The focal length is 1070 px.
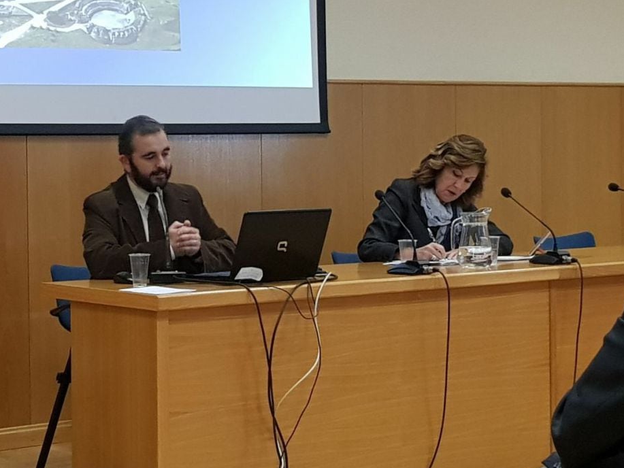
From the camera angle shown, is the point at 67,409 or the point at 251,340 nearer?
the point at 251,340

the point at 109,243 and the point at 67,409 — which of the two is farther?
the point at 67,409

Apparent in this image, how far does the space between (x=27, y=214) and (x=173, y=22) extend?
111 cm

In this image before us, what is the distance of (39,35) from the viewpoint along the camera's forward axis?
4554mm

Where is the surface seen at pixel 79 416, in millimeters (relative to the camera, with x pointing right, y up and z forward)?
(-715, -563, 3276)

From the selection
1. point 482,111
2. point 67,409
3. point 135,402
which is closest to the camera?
point 135,402

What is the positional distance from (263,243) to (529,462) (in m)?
1.34

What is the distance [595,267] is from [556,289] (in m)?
0.17

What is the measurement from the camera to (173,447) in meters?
2.98

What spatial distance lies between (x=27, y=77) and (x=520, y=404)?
2.44 m

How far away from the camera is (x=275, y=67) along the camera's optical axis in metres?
5.13

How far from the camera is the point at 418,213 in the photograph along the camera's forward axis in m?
4.45

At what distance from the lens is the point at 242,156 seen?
511 centimetres

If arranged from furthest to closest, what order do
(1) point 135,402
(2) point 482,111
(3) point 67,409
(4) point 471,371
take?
(2) point 482,111 > (3) point 67,409 > (4) point 471,371 > (1) point 135,402

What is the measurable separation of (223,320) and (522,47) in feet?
11.4

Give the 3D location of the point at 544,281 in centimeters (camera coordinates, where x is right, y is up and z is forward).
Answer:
(81, -16, 372)

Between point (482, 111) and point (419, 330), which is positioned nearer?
point (419, 330)

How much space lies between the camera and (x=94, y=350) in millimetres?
3208

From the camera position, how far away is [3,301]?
4.56m

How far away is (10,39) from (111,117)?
1.76 feet

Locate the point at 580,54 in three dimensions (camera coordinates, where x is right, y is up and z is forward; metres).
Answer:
(1.54, 1.02, 6.13)

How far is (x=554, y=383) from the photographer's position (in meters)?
3.76

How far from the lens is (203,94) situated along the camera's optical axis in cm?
495
